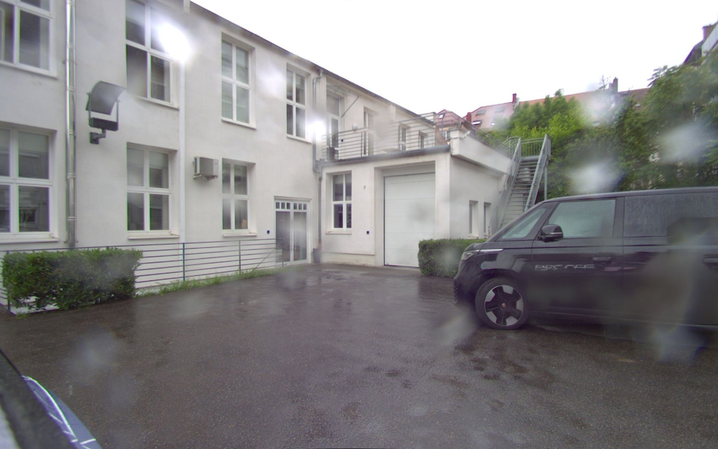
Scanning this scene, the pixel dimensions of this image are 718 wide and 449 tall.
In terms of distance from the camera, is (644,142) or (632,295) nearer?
(632,295)

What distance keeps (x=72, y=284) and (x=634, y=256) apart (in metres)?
8.34

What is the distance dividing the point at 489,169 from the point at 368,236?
5.93m

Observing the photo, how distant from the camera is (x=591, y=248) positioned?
186 inches

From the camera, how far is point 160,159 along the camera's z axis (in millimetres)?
10945

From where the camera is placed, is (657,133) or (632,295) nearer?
(632,295)

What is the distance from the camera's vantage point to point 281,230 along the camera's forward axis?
16.7 m

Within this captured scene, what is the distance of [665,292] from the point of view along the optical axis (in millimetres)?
4323

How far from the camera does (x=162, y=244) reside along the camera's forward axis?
1031 cm

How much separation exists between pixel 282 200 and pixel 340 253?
3.02 meters

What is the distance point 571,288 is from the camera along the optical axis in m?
4.78

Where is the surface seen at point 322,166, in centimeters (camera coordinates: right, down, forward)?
(-125, -224, 1517)

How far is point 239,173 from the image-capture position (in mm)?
13153

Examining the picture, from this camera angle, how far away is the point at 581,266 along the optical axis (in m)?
4.76

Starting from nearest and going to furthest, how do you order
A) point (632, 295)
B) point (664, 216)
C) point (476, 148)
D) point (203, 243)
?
1. point (664, 216)
2. point (632, 295)
3. point (203, 243)
4. point (476, 148)

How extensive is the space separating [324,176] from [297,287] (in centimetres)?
448

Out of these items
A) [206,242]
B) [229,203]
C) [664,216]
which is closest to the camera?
[664,216]

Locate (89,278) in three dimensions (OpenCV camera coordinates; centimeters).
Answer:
(-465, 96, 657)

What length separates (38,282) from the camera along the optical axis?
5.89m

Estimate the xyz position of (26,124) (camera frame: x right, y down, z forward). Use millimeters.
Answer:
(-6973, -2052, 7964)

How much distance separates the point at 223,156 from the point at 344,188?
253 inches

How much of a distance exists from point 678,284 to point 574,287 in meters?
1.03

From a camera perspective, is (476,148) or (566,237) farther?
(476,148)
